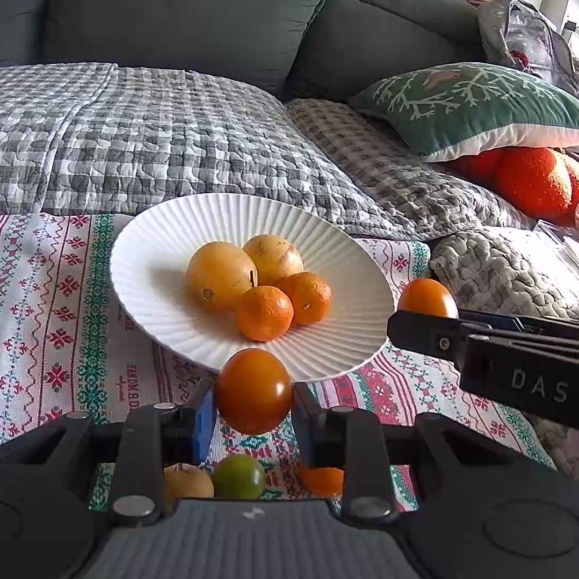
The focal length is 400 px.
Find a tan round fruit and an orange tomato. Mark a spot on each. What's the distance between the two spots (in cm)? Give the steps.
Tan round fruit: at (221, 273), depth ≈ 26.5 cm
Orange tomato: at (254, 384), depth ≈ 14.0 cm
Offset in the image plane ≈ 5.2 cm
Depth offset = 26.5 - 14.0 = 12.5 cm
Total distance = √(offset in the image plane² + depth offset²) = √(5.2² + 12.5²) = 13.5 cm
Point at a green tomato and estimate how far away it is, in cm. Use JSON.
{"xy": [239, 476], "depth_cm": 18.8}
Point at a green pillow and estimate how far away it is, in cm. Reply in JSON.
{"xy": [451, 110], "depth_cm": 46.1}
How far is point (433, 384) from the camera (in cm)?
28.0
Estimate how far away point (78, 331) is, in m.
0.253
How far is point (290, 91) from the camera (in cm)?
79.3
